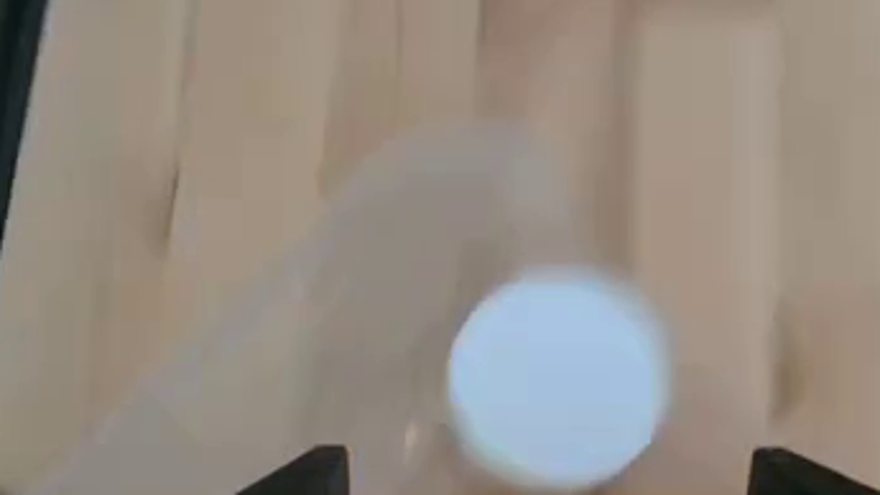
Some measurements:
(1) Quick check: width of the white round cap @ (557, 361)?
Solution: approximately 4.4 centimetres
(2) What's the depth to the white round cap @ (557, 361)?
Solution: approximately 16.7 centimetres
